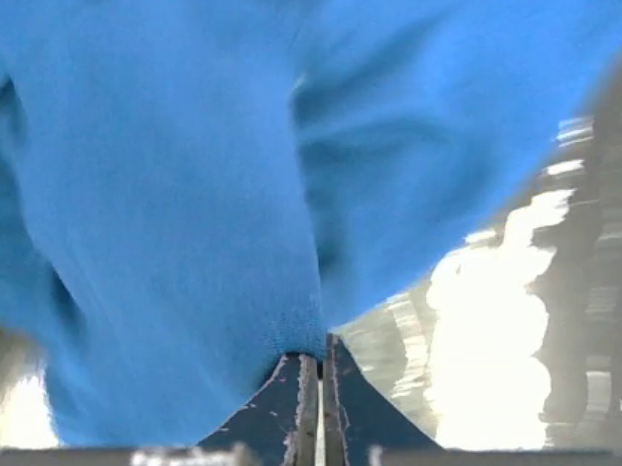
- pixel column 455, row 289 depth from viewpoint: 32.7 centimetres
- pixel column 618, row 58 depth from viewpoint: 33.5 centimetres
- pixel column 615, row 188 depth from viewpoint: 33.9 centimetres
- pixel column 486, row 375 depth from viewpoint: 33.2 centimetres
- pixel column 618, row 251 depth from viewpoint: 34.1 centimetres
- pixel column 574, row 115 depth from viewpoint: 33.3 centimetres
